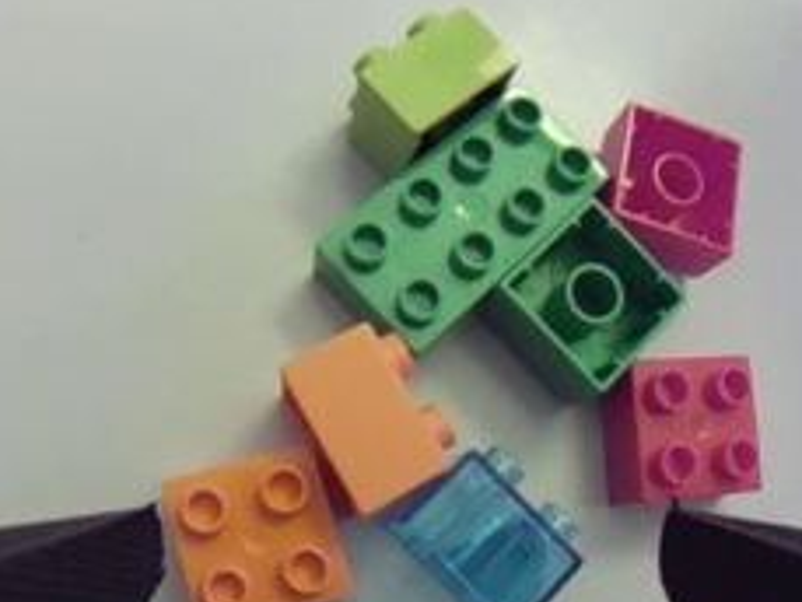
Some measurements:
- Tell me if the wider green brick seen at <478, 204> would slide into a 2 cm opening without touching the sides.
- no
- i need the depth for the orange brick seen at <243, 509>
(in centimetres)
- 14.9 cm
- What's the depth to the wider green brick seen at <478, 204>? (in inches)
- 6.7 in
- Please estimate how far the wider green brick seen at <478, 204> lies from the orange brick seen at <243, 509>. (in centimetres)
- 8.0 cm
